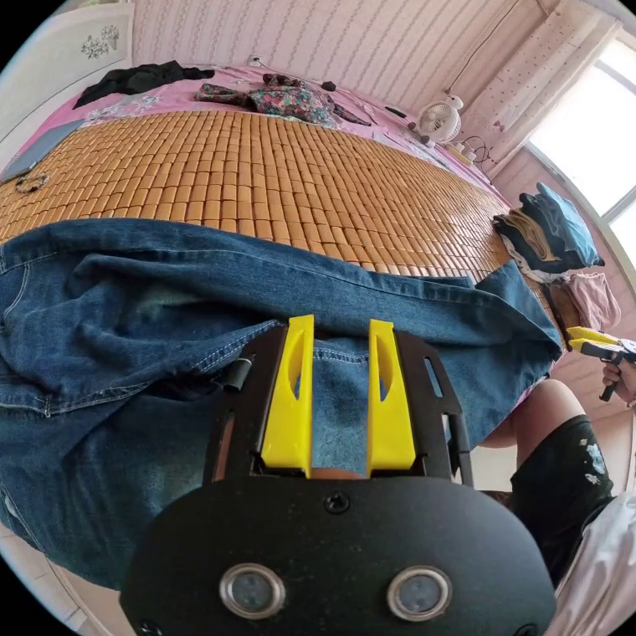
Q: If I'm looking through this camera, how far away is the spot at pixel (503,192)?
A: About 136.3 centimeters.
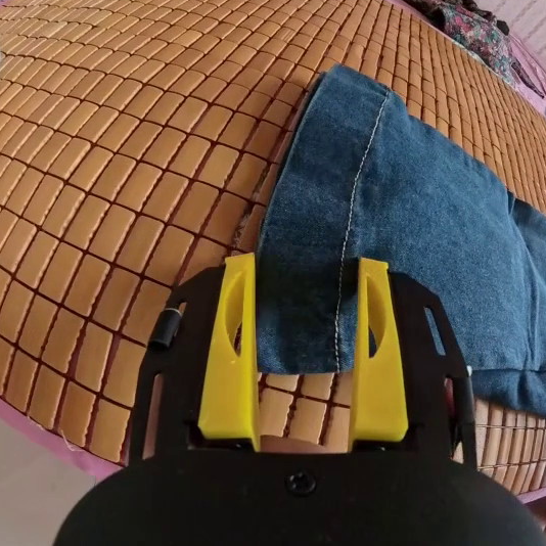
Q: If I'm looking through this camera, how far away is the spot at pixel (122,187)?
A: About 20.9 centimeters.
